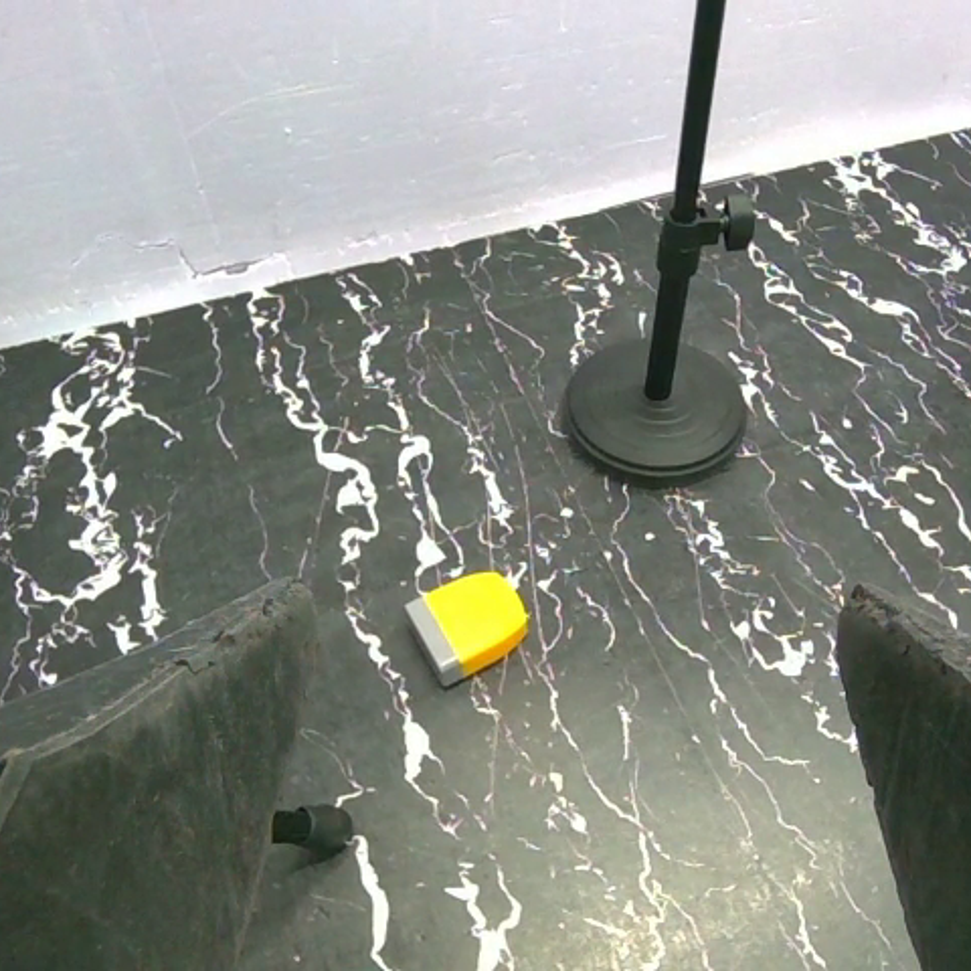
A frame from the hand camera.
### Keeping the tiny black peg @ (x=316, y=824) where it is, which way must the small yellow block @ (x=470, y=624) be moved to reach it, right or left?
left

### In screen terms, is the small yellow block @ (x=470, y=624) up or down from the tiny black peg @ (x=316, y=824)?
up

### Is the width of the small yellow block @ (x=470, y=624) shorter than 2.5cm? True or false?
false

